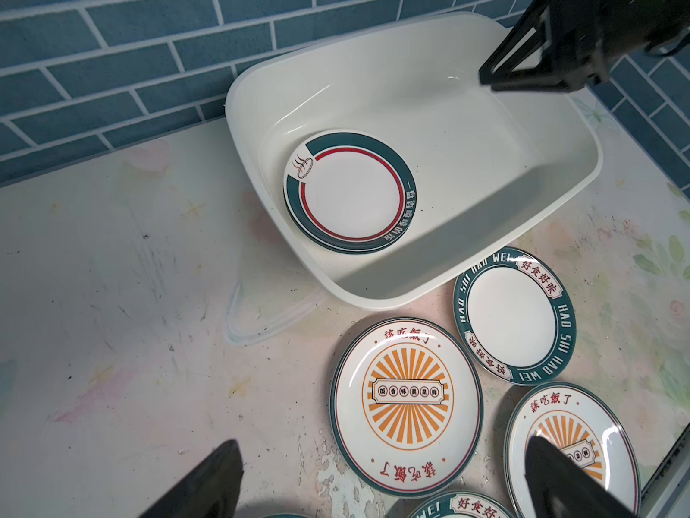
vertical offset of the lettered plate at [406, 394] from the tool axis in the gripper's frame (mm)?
down 187 millimetres

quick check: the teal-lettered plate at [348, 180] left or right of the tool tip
left

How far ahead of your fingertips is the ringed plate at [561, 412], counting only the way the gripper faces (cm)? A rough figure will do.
about 20 centimetres

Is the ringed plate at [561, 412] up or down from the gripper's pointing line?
down

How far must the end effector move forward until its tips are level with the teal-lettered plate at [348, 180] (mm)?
about 348 millimetres

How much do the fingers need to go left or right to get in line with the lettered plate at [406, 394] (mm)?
right 26 millimetres

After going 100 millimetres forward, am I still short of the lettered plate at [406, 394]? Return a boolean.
true

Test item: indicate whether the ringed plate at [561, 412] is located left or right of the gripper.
right

